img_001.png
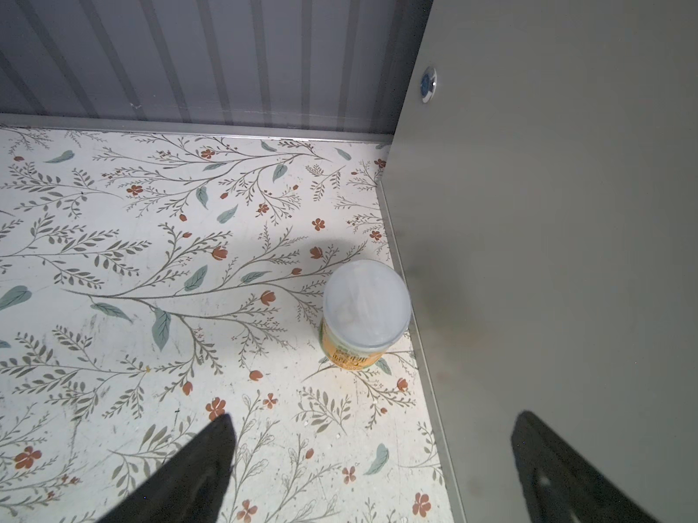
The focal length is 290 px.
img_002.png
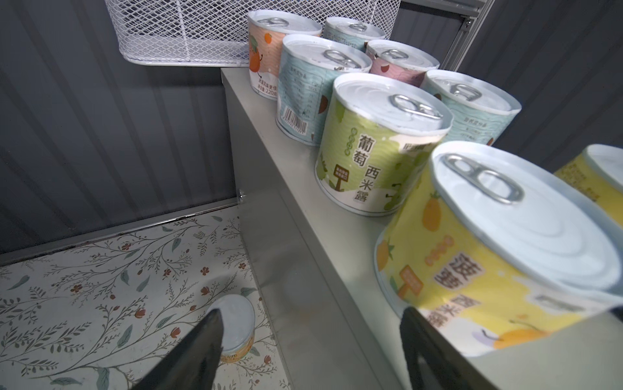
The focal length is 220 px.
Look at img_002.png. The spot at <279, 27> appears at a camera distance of twenty-one centimetres.
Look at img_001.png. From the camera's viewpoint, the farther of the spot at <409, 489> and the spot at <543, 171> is the spot at <409, 489>.
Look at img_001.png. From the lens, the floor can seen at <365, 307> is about twenty-four centimetres away.
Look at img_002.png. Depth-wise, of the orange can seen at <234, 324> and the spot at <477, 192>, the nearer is the spot at <477, 192>.
